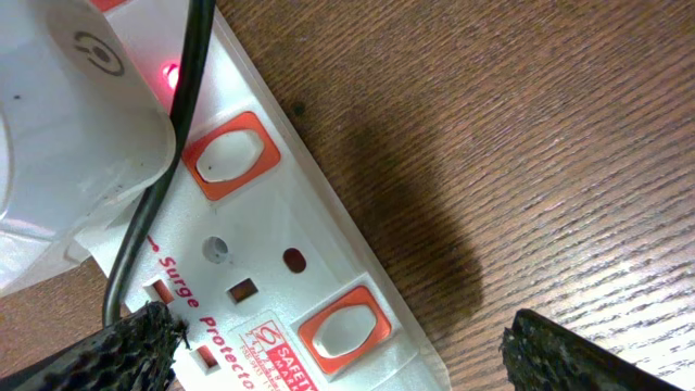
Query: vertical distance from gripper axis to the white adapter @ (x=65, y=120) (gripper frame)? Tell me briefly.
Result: Estimate: 5.8cm up.
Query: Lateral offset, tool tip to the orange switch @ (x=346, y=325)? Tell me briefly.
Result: Best guess: 0.1cm to the right.
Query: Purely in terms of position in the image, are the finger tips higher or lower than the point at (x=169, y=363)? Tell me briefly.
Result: The finger tips are higher in the image.
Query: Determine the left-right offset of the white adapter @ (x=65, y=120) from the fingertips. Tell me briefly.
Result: Approximately 4.6cm to the left.
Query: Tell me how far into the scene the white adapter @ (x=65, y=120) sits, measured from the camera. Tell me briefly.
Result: It's 5.8cm away.
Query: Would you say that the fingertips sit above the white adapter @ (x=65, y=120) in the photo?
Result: No.
